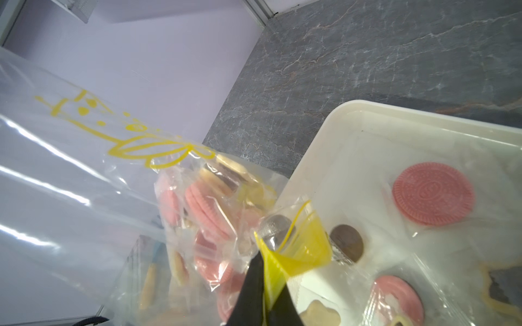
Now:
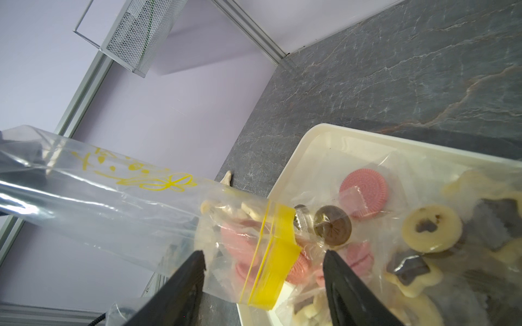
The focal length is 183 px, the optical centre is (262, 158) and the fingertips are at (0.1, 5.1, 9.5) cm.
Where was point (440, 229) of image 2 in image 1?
out of view
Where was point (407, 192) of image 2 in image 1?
[505, 195]
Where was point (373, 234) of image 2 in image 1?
[457, 249]
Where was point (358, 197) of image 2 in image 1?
[429, 198]
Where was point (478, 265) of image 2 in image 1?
out of view
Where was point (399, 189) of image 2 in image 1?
[493, 191]
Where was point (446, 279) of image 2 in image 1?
out of view
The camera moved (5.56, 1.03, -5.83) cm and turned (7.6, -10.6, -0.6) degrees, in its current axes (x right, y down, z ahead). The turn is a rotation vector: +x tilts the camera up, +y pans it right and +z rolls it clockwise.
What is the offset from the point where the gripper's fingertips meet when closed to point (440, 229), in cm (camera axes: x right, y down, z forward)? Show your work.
In image 1: out of view, so can't triangulate
Depth ~ 10.3 cm
Right of the camera ~ 10.0 cm
Down from the camera ~ 3.8 cm
Offset = (right, down, depth) - fingertips = (10.0, 3.8, 10.3) - (0.1, 5.1, 9.5) = (9.9, -1.3, 0.8) cm
If I closed now, would that point be between the fingertips? no
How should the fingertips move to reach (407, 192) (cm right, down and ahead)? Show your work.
In image 1: (505, 195)
Lens distortion: small
Without the rotation = (505, 195) rotated by (-7.6, 10.6, 0.6) degrees = (648, 244)
Shift in x = 648 - 407 = 241 px
Pixels from centre = 648 - 262 = 386 px
Depth = (focal length * move right - pixels from centre * move ahead) / shift = (183 * 5.56 - 386 * (-5.83)) / 241 = (1017.48 - (-2250.38)) / 241 = 3267.86 / 241 = 13.6 cm
Right of the camera = (x - centre x) * depth / focal length = (407 - 262) * 13.6 / 183 = 10.8 cm
Down from the camera = (y - centre y) * depth / focal length = (192 - 158) * 13.6 / 183 = 2.5 cm
Offset = (right, down, depth) - fingertips = (10.8, 2.5, 13.6) - (0.1, 5.1, 9.5) = (10.7, -2.6, 4.1) cm
If I closed now, would that point be between the fingertips? no
